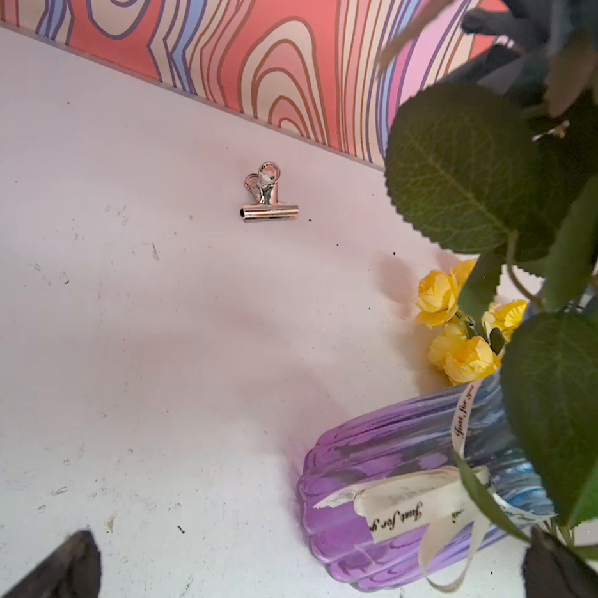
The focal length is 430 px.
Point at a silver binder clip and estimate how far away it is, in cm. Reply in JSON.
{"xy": [263, 181], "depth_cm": 44.1}
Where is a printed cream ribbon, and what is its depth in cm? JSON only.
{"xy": [400, 504], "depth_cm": 21.3}
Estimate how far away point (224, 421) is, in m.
0.324
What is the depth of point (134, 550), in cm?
26.1
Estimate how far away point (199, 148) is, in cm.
45.6
